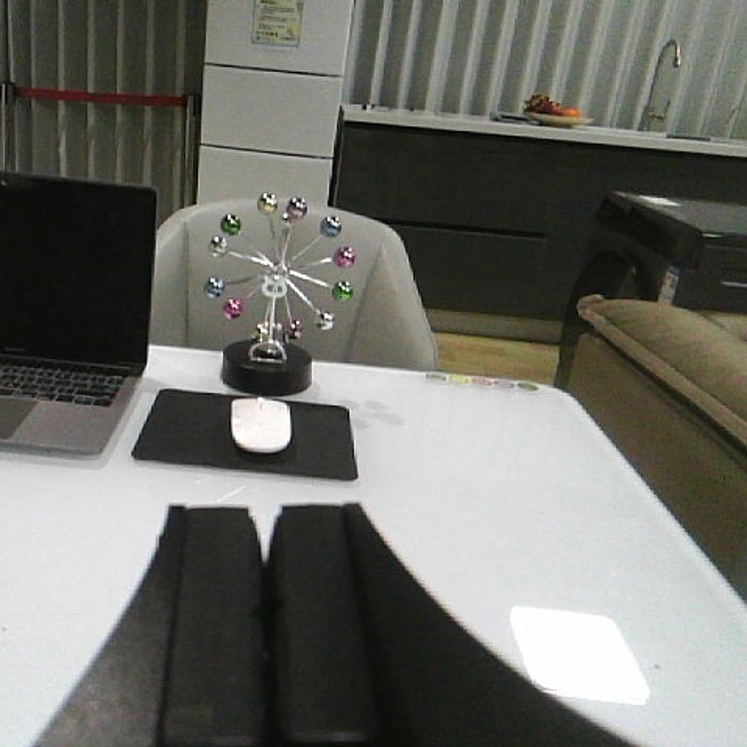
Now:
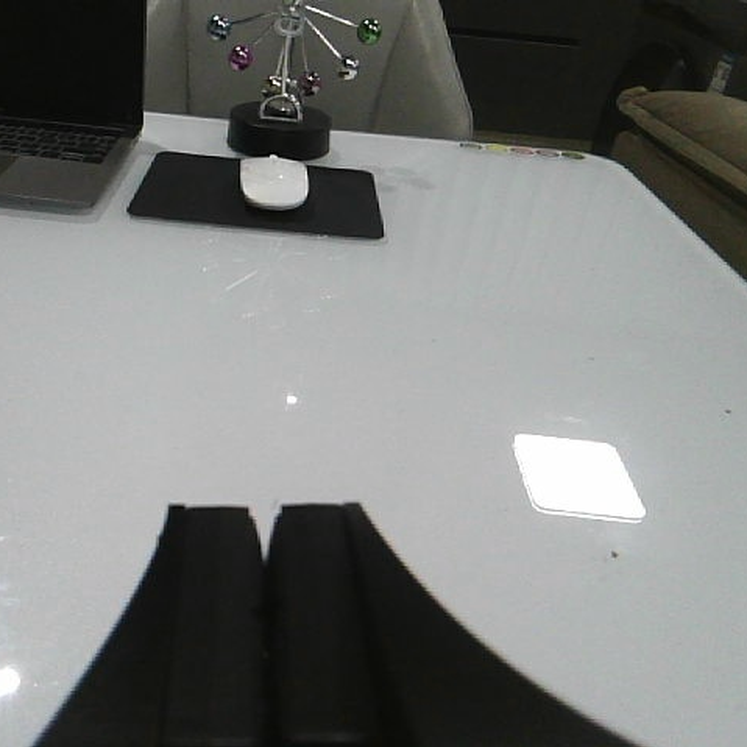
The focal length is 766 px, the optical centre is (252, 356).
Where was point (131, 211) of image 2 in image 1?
[135, 454]
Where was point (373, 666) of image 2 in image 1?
on the gripper
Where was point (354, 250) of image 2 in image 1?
[332, 490]
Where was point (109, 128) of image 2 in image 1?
[118, 367]
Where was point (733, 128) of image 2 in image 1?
[682, 340]
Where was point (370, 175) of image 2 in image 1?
[346, 411]
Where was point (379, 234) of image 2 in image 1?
[353, 475]
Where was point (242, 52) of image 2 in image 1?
[234, 304]
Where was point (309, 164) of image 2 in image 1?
[292, 400]
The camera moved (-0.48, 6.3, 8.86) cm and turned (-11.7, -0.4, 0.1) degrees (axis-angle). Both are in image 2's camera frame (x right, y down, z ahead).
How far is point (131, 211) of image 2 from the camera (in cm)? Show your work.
In image 1: (135, 454)
Lens distortion: small
With the camera's turn undone = (135, 454) rotated by (11.7, 0.4, -0.1) degrees = (141, 297)
Parallax in y = 297 − 211 = 86 px
Pixels from centre = 297 − 356 = -59 px
Depth = (focal length × move down − pixels from centre × move ahead) ÷ parallax = (766 × 6.3 − (-59) × 8.86) ÷ 86 = (4825.8 − (-522.74)) ÷ 86 = 5348.54 ÷ 86 = 62.2 cm
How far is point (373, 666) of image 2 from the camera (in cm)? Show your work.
In image 1: it moves with the camera, so can't triangulate
Depth ≈ 8.2 cm
